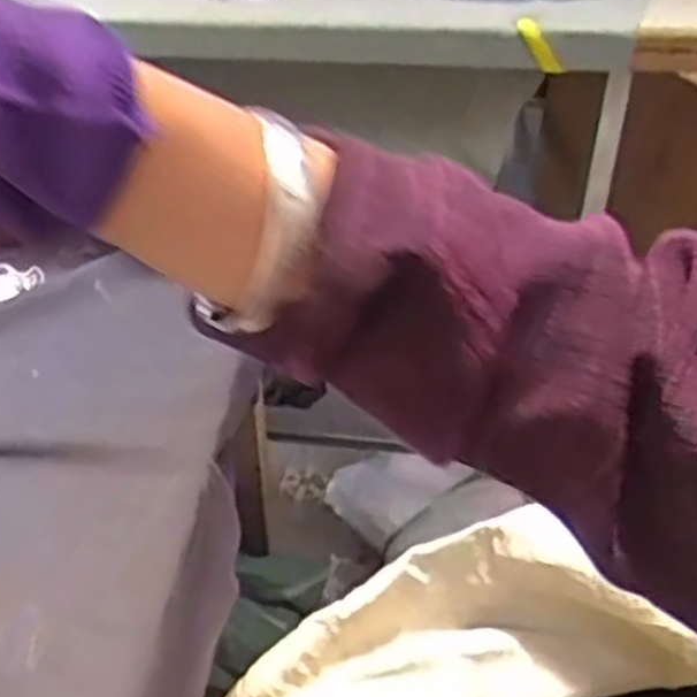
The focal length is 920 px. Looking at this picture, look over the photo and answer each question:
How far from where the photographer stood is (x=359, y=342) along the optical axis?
266 mm

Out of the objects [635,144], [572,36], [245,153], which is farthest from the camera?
[635,144]

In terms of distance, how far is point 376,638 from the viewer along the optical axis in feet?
2.236

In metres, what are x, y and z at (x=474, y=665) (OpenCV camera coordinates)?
(0.088, 0.226, 0.667)

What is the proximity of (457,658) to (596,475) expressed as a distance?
1.341 ft

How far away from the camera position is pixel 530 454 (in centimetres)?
30.3

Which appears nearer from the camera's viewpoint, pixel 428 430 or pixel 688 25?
pixel 428 430

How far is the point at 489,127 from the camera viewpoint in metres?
0.813

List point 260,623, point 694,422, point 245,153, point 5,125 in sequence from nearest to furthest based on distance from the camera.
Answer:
point 5,125, point 245,153, point 694,422, point 260,623

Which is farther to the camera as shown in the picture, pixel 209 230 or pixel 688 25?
pixel 688 25

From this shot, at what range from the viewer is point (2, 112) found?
0.186 metres

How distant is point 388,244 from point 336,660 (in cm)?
50.6

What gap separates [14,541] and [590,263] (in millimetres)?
350

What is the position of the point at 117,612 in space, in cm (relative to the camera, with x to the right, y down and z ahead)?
(-11.7, 13.4, 45.9)

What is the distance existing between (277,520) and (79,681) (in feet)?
1.970

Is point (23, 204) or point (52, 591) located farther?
point (52, 591)

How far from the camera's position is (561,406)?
0.288m

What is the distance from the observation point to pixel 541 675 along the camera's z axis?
69.2 centimetres

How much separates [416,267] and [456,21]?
39.0 centimetres

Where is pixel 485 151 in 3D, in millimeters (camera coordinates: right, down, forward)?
(123, -179, 847)

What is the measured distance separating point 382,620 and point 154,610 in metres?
0.253

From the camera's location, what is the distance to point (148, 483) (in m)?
0.527

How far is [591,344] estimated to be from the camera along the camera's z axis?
0.284 m
